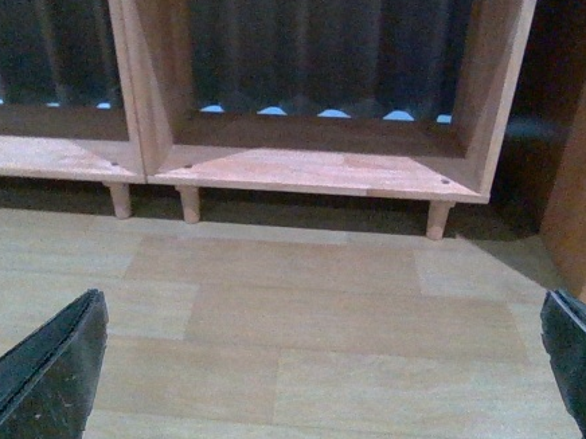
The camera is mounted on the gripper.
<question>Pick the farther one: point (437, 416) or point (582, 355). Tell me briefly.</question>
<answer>Of point (437, 416) and point (582, 355), the more remote from the camera is point (437, 416).</answer>
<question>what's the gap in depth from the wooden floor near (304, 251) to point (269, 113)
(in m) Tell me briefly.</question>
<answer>From the viewpoint, point (269, 113) is farther than the wooden floor near (304, 251) by approximately 0.249 m.</answer>
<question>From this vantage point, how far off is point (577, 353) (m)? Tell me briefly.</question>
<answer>Point (577, 353) appears at a camera distance of 0.092 m.</answer>
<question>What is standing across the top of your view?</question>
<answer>It is open wooden shelving raised on short legs.</answer>
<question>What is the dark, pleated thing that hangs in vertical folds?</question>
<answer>A dark curtain</answer>
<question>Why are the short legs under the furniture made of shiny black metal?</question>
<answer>They aren't black metal; the short legs are a light wood colour.</answer>
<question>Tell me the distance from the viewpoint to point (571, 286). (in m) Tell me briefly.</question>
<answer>The distance between the lens and point (571, 286) is 0.857 m.</answer>
